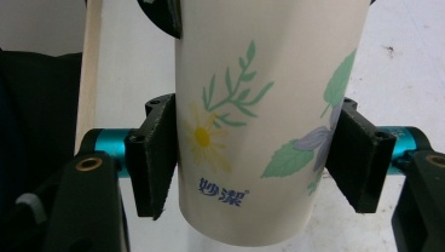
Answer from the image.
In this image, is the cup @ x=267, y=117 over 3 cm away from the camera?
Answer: Yep.
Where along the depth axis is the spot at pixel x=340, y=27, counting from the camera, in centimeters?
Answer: About 6.3 cm.
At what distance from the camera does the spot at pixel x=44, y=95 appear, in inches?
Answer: About 11.3 in.
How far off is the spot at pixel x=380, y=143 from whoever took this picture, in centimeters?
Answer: About 6.8 cm.
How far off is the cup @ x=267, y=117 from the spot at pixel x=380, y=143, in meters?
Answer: About 0.031 m.
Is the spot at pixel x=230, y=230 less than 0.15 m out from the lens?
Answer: Yep.
